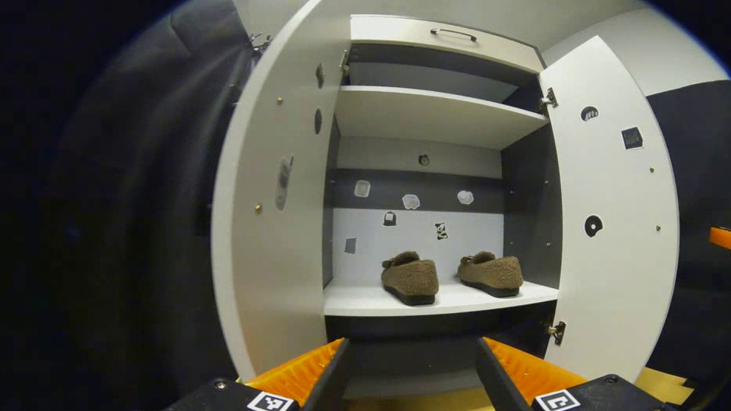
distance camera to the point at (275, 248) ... 0.192 metres
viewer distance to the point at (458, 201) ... 0.644 metres
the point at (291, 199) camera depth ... 0.236 metres
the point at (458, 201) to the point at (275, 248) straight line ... 0.559 metres
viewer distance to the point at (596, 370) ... 0.178 metres
